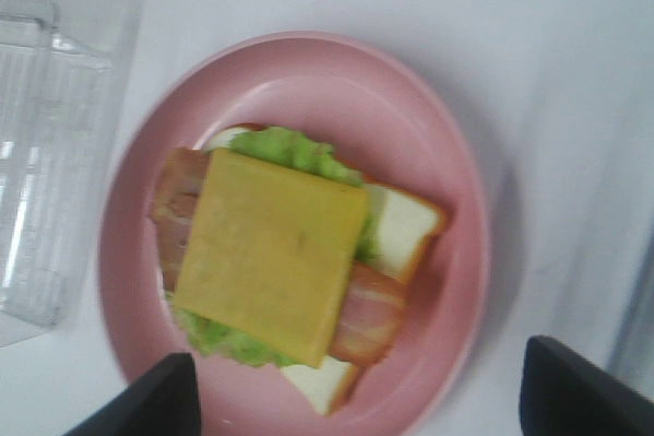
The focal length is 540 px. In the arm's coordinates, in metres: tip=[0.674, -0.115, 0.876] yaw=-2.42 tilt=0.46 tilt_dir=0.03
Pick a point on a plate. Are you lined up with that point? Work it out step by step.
Plate: pixel (323, 84)
Where the gripper would land: (446, 292)
Offset right in the image ≈ -0.064 m
Offset up in the image ≈ 0.096 m
Image right, in the arm's axes = (cos(yaw), sin(yaw)) = (cos(-2.42), sin(-2.42)) = (-0.751, -0.661)
Image up, in the arm's axes = (-sin(yaw), cos(yaw)) = (0.661, -0.751)
Move = offset right × image right + offset up × image up = -0.064 × (-0.751, -0.661) + 0.096 × (0.661, -0.751) = (0.112, -0.030) m
Target = tip + move = (0.674, -0.115) + (0.112, -0.030) = (0.786, -0.145) m
Distance to move = √(0.112² + (-0.030)²) = 0.116 m
Lined up (within 0.02 m)? 0.116 ≥ 0.02, so no
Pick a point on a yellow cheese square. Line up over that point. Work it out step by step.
Yellow cheese square: pixel (275, 234)
Where the gripper would land: (446, 292)
Offset right in the image ≈ -0.071 m
Offset up in the image ≈ 0.025 m
Image right, in the arm's axes = (cos(yaw), sin(yaw)) = (cos(-2.42), sin(-2.42)) = (-0.751, -0.661)
Image up, in the arm's axes = (-sin(yaw), cos(yaw)) = (0.661, -0.751)
Move = offset right × image right + offset up × image up = -0.071 × (-0.751, -0.661) + 0.025 × (0.661, -0.751) = (0.070, 0.028) m
Target = tip + move = (0.674, -0.115) + (0.070, 0.028) = (0.744, -0.087) m
Distance to move = √(0.070² + 0.028²) = 0.075 m
Already lined up (within 0.02 m)? 0.075 ≥ 0.02, so no
